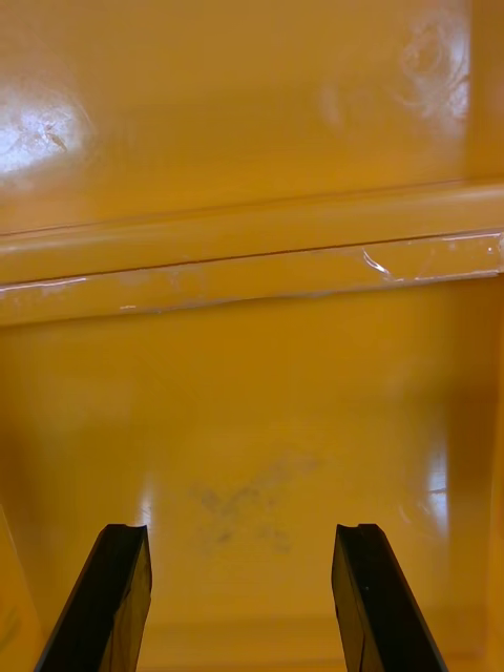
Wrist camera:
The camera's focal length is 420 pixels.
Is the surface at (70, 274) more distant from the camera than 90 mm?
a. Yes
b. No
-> a
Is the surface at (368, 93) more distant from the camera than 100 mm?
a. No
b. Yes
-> b
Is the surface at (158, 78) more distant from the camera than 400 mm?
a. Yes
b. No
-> b
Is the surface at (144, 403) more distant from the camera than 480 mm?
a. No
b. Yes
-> a
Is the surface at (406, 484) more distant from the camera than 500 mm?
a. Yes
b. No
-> b
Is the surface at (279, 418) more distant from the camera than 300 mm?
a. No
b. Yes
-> a
